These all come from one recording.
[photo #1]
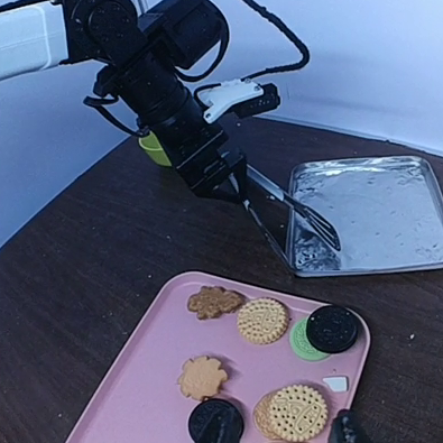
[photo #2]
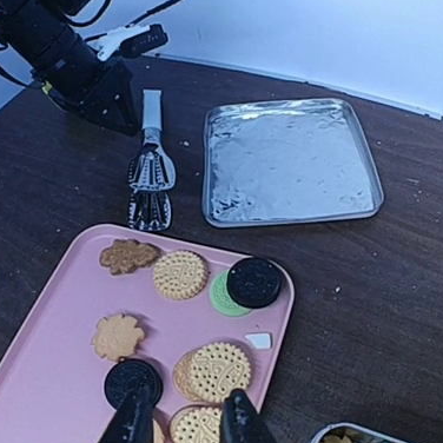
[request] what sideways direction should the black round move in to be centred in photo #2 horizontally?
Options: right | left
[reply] right
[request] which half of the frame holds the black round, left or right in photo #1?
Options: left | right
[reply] right
